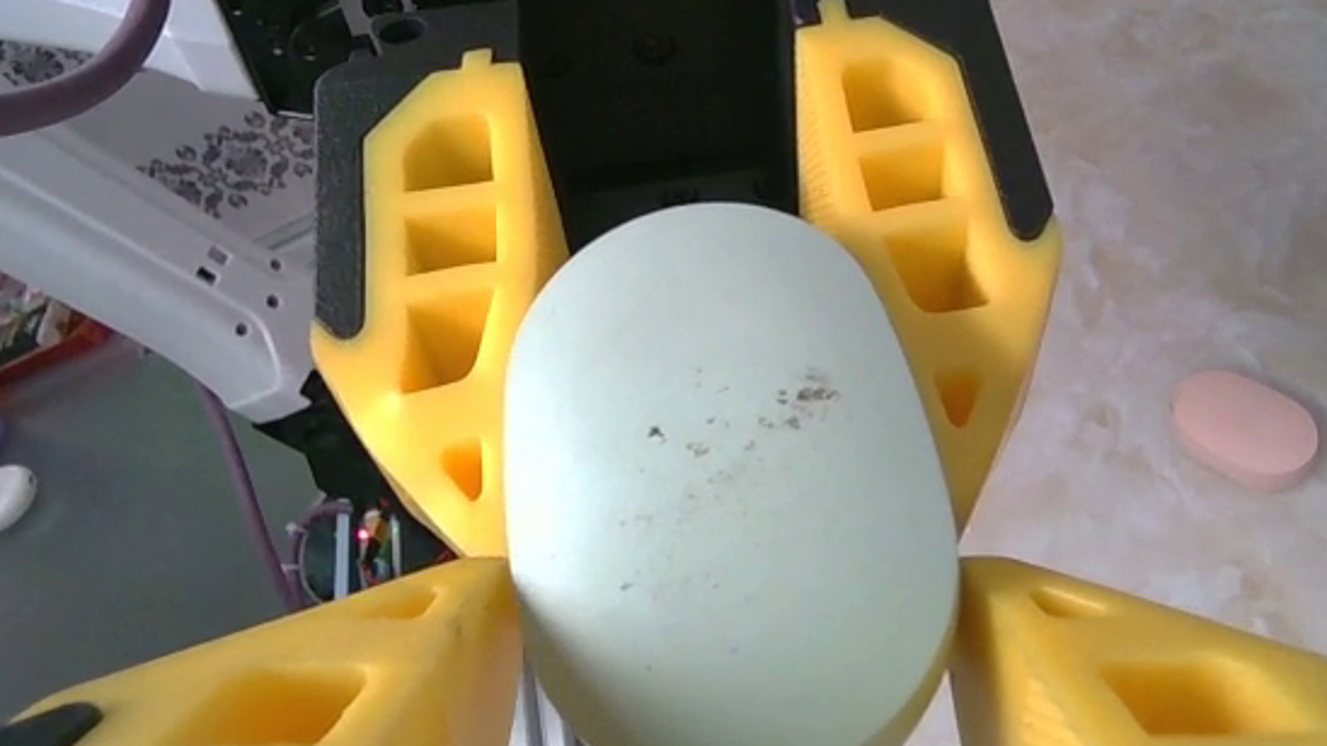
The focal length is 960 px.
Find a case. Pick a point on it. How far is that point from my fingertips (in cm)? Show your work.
Where the fingertips would meet: pixel (735, 605), depth ≈ 9.3 cm
Case: pixel (730, 502), depth ≈ 8.0 cm
Forward = object depth − fingertip depth = 8.0 − 9.3 = -1.3 cm
Right of the fingertips ≈ -0.1 cm
Down from the fingertips ≈ -1.4 cm
Distance = √(forward² + right² + down²) = √((-1.3)² + (-0.1)² + (-1.4)²) = 1.9 cm
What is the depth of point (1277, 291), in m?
0.465
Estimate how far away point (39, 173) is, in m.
0.359
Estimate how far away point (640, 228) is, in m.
0.100
